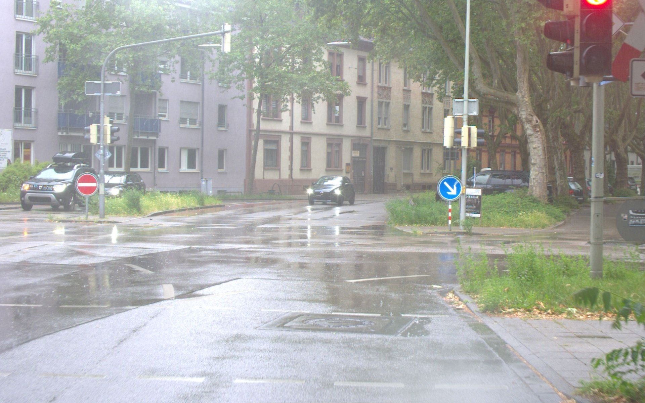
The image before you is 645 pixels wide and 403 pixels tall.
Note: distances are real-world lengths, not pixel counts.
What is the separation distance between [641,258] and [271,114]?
185 feet

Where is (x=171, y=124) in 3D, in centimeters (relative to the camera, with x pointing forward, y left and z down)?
(6813, 883, -432)

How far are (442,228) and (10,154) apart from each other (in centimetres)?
3336

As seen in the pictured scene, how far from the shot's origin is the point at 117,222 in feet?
105

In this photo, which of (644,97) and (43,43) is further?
(43,43)

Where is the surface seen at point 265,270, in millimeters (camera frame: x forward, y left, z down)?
(16107, 768, 1023)

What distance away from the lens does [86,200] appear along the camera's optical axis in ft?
107

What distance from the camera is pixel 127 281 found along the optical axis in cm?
3269

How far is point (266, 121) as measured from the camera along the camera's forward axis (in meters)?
76.4

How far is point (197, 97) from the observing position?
7028 cm

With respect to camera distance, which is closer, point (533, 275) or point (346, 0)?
point (533, 275)

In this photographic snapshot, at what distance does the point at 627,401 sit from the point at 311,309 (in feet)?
18.1

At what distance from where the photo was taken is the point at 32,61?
59265 mm

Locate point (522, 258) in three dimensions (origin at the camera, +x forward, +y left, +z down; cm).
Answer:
(1364, -240, 72)

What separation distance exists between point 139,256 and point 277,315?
21.7m

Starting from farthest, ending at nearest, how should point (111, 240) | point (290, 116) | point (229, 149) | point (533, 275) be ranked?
point (290, 116)
point (229, 149)
point (111, 240)
point (533, 275)

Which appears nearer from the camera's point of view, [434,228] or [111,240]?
[434,228]

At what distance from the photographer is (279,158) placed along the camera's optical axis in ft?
259

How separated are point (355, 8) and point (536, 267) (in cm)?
3244

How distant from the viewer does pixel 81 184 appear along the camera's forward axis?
32629 millimetres

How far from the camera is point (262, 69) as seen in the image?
71036mm

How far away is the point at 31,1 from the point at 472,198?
122 ft

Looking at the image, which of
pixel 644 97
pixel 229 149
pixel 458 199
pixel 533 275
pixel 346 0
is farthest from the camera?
pixel 229 149
